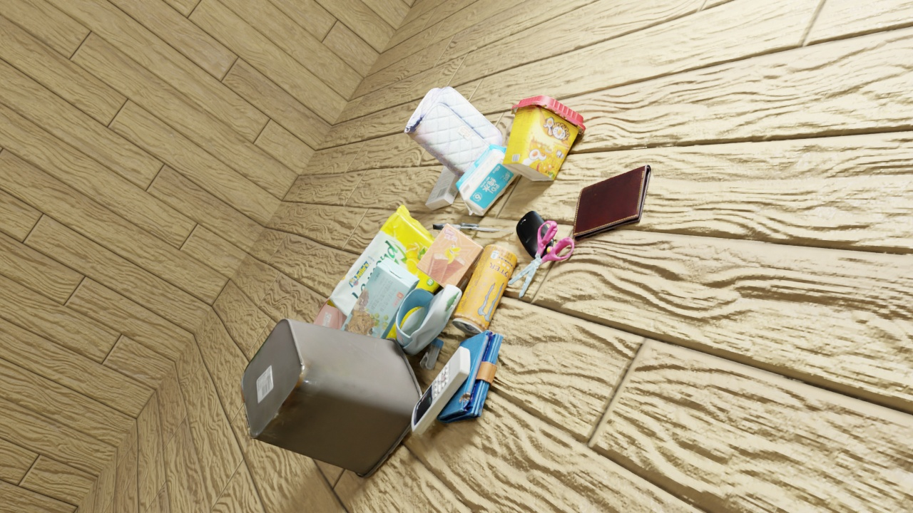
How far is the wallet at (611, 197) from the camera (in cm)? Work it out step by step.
Edges: (573, 236), (650, 167)
True span across the line of sight ~ 15.3 cm
Span in the image = sqrt((650 - 573)**2 + (236 - 167)**2) = 103 px
Focal length ~ 650 px
Depth = focal length * true span / span in the image = 650 * 15.3 / 103 = 96.6 cm
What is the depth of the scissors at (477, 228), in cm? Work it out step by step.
Edges: (432, 227), (511, 231)
True span across the line of sight ~ 14.8 cm
Span in the image = sqrt((511 - 432)**2 + (231 - 227)**2) = 79 px
Depth = focal length * true span / span in the image = 650 * 14.8 / 79 = 121.8 cm
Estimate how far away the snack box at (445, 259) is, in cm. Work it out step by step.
Edges: (467, 235), (435, 281)
True span across the line of sight ~ 9.8 cm
Span in the image = sqrt((467 - 435)**2 + (281 - 235)**2) = 56 px
Depth = focal length * true span / span in the image = 650 * 9.8 / 56 = 113.8 cm
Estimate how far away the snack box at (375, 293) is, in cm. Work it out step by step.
Edges: (402, 265), (362, 334)
True span across the line of sight ~ 14.5 cm
Span in the image = sqrt((402 - 362)**2 + (334 - 265)**2) = 80 px
Depth = focal length * true span / span in the image = 650 * 14.5 / 80 = 117.8 cm
